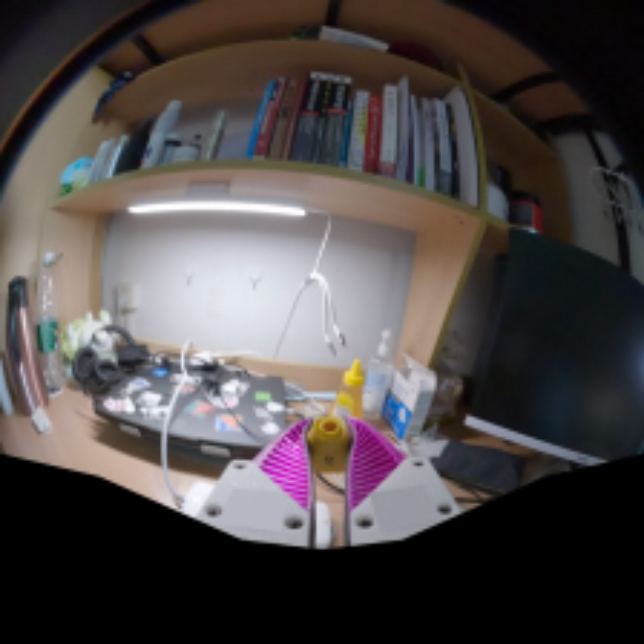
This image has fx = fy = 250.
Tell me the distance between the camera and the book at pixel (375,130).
roughly 348 millimeters
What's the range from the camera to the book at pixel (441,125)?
roughly 326 millimeters
